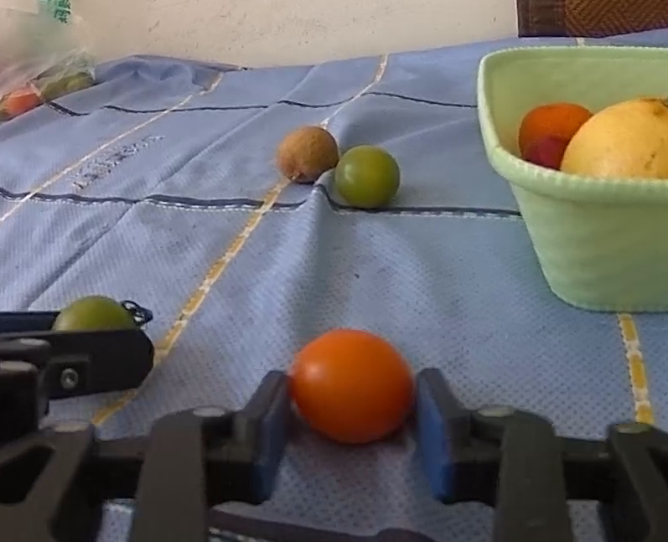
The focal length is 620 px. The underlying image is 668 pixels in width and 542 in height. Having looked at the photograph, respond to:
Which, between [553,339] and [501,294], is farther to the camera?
[501,294]

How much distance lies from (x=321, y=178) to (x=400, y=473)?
6.78 inches

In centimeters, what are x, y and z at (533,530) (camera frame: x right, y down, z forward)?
(2.2, 3.0, 6.4)

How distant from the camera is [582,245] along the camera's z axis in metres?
0.172

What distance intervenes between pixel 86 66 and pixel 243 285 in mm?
453

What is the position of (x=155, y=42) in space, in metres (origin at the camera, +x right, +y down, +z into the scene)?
(-0.172, -0.217, 0.554)

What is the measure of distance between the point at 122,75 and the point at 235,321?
435mm

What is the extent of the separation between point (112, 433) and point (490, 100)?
0.192 m

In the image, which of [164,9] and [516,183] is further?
[164,9]

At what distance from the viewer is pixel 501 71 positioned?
0.282m

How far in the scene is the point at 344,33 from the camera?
19.71 inches

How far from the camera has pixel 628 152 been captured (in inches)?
6.78

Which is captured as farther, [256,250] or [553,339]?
[256,250]

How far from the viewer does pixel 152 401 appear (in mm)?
182

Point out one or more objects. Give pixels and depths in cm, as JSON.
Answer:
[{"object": "small orange fruit", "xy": [352, 385], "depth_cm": 13.8}, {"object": "brown fruit", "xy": [308, 153], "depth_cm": 29.0}, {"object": "large yellow fruit", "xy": [645, 141], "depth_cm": 17.0}]

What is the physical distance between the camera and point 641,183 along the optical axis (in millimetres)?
146

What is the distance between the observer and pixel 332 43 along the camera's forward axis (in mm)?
509

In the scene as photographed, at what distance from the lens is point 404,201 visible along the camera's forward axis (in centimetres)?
27.2
